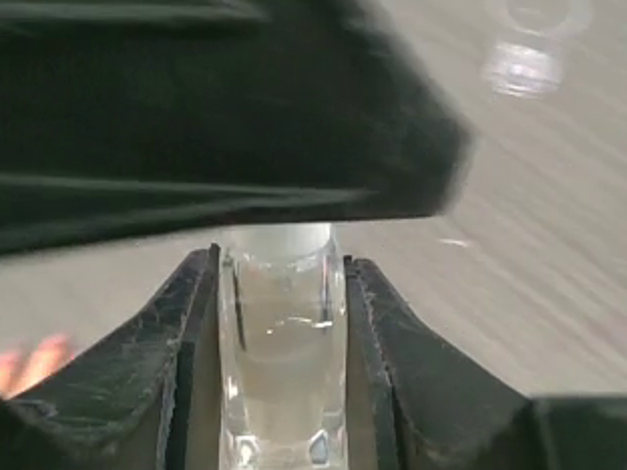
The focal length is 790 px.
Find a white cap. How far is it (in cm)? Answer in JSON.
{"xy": [288, 242], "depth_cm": 12.4}
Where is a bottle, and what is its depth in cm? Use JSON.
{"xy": [284, 328], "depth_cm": 12.5}
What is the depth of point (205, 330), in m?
0.107
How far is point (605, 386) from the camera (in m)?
0.462
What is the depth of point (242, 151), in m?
0.089
